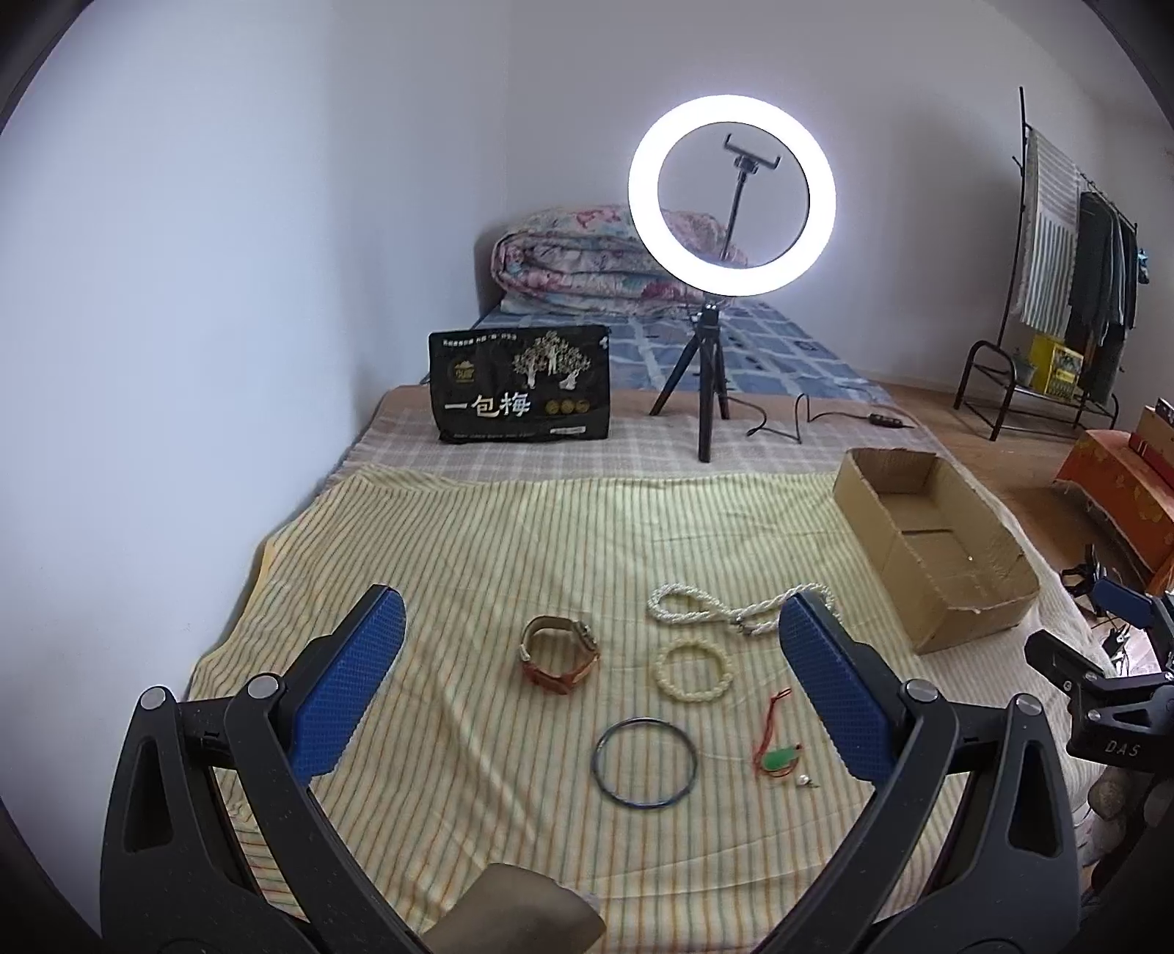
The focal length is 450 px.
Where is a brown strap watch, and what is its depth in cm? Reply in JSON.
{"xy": [560, 655], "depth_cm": 32.3}
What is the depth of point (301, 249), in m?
0.40
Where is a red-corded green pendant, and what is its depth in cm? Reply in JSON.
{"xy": [778, 758], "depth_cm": 24.0}
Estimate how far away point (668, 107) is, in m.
1.28
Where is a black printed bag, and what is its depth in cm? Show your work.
Position in the image: (523, 384)
Endpoints: (430, 387), (609, 382)
Size in the image = √((609 − 430)² + (387 − 382)²) = 179 px
Actual size ≈ 23.4 cm
Distance from the camera = focal length × actual size ÷ size in the image = 450 × 23.4 ÷ 179 = 58.8 cm
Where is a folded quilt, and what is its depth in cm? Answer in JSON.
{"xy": [580, 254], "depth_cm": 116.9}
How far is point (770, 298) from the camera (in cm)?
167.2
